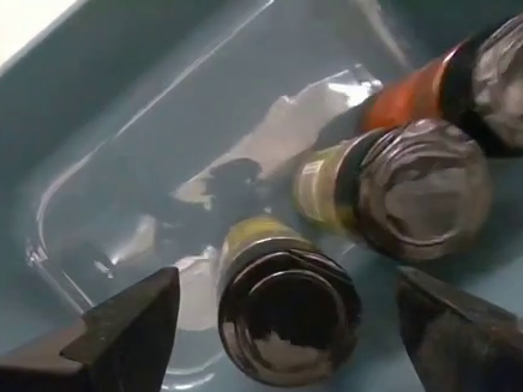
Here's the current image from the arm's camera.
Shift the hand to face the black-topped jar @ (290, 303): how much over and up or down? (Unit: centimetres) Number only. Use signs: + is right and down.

(+0.0, +0.5)

